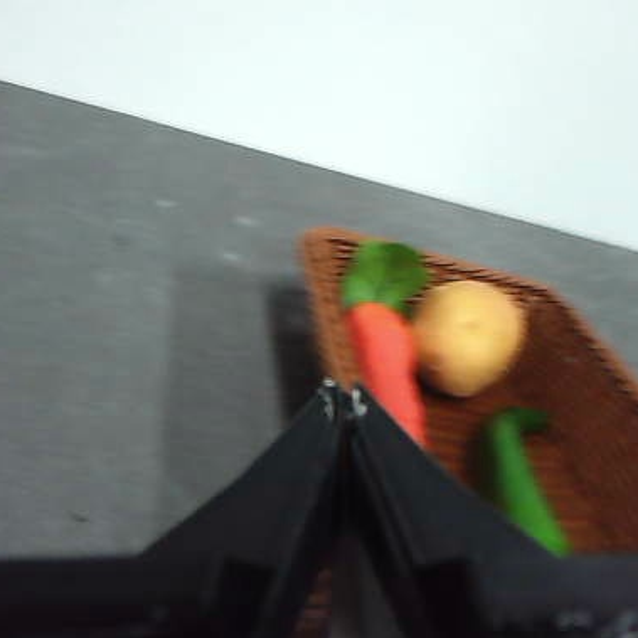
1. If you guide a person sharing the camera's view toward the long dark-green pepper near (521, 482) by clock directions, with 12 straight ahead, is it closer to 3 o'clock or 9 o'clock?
3 o'clock
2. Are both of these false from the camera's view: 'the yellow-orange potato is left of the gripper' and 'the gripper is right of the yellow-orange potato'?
Yes
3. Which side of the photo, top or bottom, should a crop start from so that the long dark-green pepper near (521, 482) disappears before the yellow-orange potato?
Bottom
